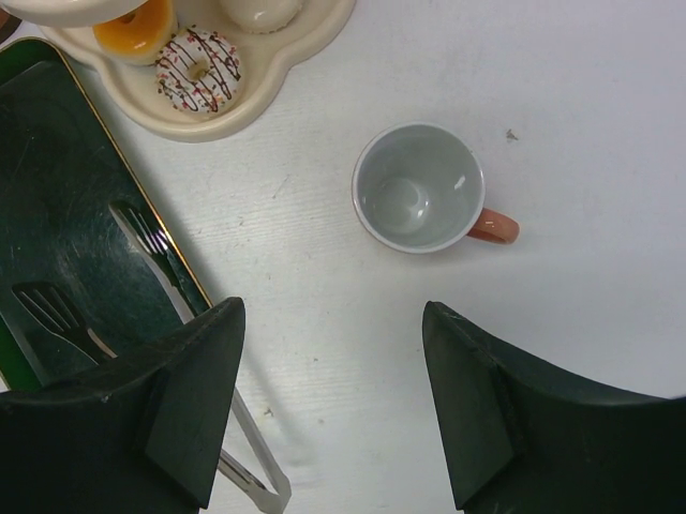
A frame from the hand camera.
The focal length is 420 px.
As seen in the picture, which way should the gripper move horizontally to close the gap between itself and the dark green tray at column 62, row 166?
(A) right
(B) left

B

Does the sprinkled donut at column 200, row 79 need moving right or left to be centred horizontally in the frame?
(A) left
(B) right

B

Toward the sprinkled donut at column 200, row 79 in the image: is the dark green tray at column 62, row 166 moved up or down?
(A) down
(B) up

B

